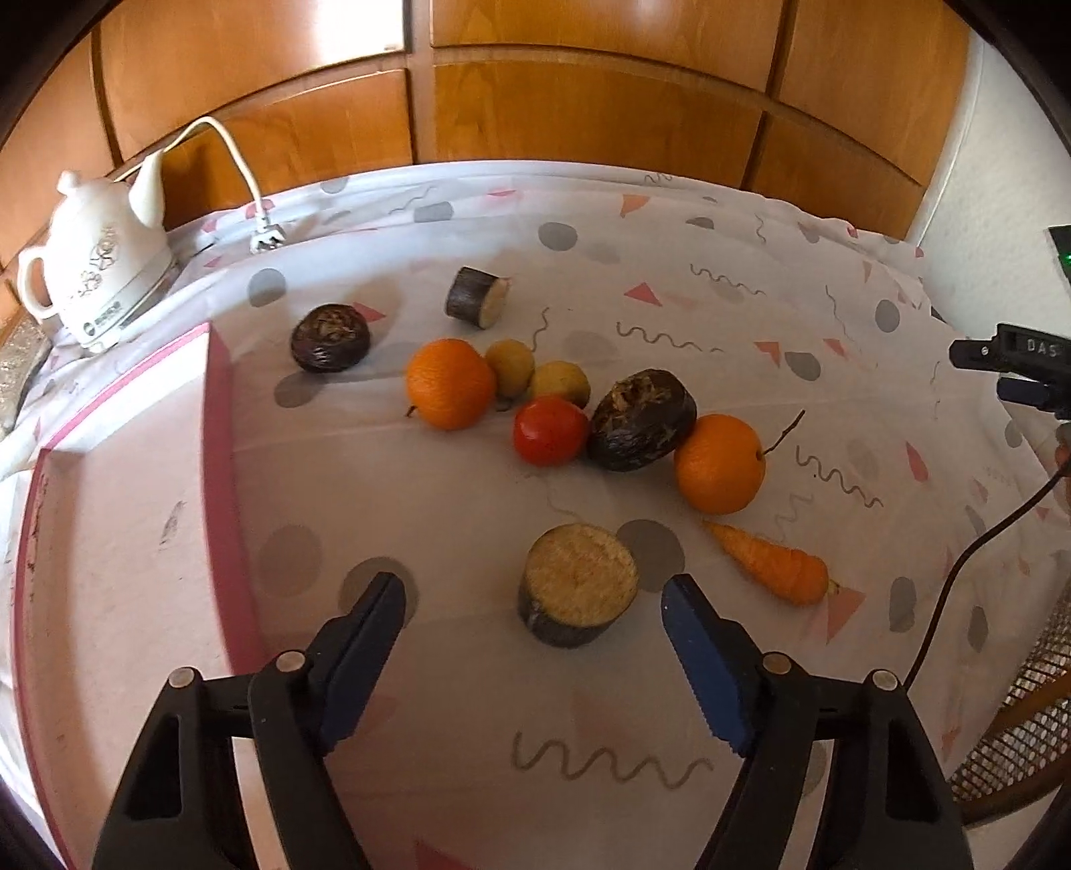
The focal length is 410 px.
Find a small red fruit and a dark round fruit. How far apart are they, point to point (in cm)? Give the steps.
Small red fruit: pixel (548, 427), depth ≈ 15.7 cm
Dark round fruit: pixel (333, 339), depth ≈ 18.0 cm
Gap across the image ≈ 11.5 cm
Depth gap = 18.0 - 15.7 = 2.3 cm
Total distance = √(gap across the image² + depth gap²) = √(11.5² + 2.3²) = 11.7 cm
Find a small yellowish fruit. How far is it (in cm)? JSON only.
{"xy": [511, 361], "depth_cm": 17.5}
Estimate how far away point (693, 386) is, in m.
0.21
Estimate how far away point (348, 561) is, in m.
0.14
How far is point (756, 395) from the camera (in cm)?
20.6
